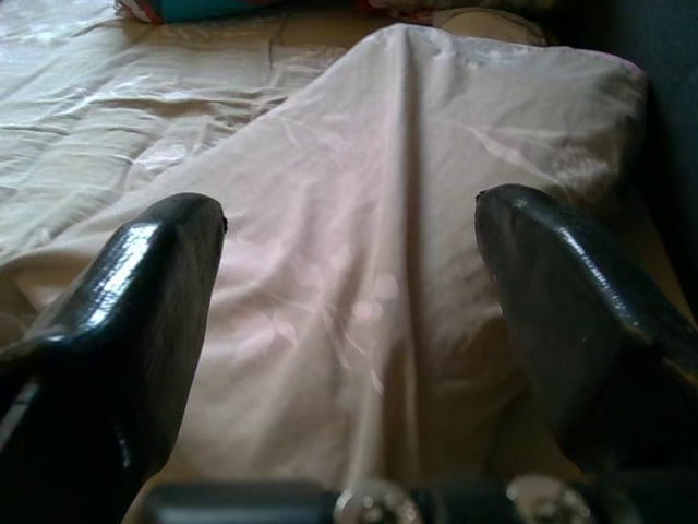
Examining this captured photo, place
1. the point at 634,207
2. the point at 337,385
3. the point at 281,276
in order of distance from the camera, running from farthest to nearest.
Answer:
1. the point at 634,207
2. the point at 281,276
3. the point at 337,385

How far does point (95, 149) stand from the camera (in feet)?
2.03

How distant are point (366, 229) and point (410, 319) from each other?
0.09 meters

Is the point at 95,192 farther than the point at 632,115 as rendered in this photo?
Yes

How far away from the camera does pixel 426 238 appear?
304 mm

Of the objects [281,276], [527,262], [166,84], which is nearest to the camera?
[527,262]

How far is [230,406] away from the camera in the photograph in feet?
0.77

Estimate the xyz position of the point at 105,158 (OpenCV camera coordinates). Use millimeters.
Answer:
(-343, -141, 603)

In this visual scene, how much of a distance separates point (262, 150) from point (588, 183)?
11.45 inches

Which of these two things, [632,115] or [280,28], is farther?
[280,28]

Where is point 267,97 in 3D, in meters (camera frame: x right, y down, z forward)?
(-0.131, -0.250, 0.671)

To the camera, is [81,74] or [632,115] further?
[81,74]

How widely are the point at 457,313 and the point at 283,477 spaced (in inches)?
5.31

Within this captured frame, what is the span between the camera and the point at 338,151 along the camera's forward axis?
1.333ft

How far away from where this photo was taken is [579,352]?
2.56 inches

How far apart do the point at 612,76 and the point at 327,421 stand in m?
0.44

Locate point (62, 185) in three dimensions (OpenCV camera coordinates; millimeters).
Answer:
(-380, -99, 568)

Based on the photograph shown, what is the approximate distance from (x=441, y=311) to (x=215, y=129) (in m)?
0.50

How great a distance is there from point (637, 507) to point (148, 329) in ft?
0.20

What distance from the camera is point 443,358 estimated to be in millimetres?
253

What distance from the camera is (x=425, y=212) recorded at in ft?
1.06

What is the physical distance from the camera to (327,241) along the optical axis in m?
0.31

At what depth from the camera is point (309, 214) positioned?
13.48 inches
